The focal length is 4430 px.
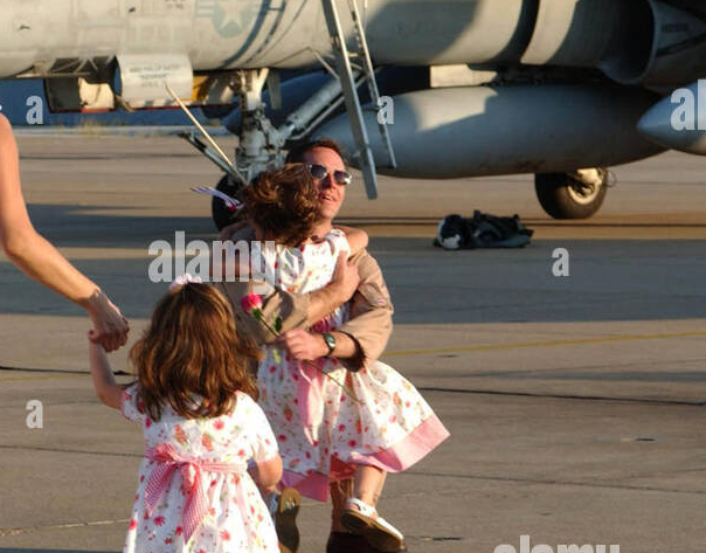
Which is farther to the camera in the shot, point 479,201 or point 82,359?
point 479,201

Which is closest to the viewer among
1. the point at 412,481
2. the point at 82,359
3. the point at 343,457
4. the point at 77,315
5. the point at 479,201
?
the point at 343,457

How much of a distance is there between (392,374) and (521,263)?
23.1 m

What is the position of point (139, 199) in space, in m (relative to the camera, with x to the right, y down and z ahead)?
(-2.87, -1.04, 59.54)

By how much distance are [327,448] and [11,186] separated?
16.5ft

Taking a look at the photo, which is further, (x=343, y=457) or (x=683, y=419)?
(x=683, y=419)

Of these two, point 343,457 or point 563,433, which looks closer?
point 343,457

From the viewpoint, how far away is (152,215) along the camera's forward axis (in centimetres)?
5252

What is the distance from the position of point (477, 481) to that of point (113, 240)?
2591 cm

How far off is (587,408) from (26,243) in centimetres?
1202

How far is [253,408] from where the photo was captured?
11.4m

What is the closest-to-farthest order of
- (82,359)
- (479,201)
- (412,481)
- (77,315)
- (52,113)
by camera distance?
(412,481) < (82,359) < (77,315) < (52,113) < (479,201)

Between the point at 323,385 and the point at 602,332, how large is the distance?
45.1ft

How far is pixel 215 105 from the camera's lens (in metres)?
43.9

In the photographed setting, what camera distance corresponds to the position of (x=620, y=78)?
150 feet

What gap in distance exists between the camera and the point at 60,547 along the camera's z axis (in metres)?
16.0

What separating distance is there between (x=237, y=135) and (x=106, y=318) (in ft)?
106

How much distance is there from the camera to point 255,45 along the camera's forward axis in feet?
137

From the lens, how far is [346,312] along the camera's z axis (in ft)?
52.4

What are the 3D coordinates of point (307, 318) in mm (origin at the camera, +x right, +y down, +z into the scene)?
(-154, 144, 15213)

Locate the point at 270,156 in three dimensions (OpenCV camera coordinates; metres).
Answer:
(-0.78, -1.14, 41.82)

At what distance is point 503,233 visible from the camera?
4254cm

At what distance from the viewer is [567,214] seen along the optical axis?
50174mm
